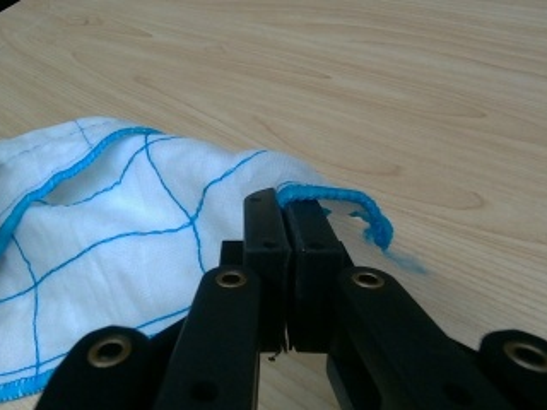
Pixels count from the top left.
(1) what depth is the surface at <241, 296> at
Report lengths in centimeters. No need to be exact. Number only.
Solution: 7
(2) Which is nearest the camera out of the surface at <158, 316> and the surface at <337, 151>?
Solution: surface at <158, 316>
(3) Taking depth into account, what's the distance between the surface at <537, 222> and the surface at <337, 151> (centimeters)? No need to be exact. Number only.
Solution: 10
